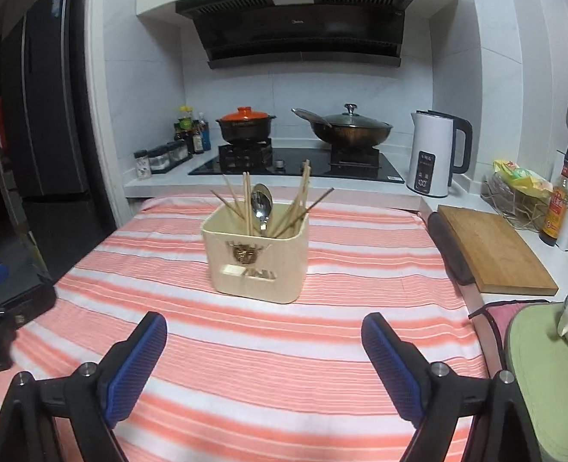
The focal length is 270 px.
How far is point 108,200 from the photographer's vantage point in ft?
2.701

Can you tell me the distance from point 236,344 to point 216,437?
0.146 m

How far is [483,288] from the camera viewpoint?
33.0 centimetres

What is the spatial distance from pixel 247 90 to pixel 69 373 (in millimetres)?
1301

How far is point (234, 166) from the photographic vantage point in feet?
3.143

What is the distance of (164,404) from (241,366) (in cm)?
11.8

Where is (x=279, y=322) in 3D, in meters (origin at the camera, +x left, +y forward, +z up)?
(0.006, 0.394, -0.142)

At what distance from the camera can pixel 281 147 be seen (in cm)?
122.8

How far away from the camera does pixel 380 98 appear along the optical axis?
1080mm

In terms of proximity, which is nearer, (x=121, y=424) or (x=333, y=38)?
(x=121, y=424)

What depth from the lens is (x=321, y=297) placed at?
438 millimetres

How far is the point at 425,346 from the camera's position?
1.072ft

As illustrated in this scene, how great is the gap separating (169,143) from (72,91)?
1.714 feet

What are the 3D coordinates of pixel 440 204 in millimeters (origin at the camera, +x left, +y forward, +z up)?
(-442, 645, 76)

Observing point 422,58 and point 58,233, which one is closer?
point 422,58

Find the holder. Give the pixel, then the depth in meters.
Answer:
[255, 259], 0.394 meters

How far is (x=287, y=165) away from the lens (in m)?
0.935

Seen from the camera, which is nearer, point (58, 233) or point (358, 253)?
point (358, 253)
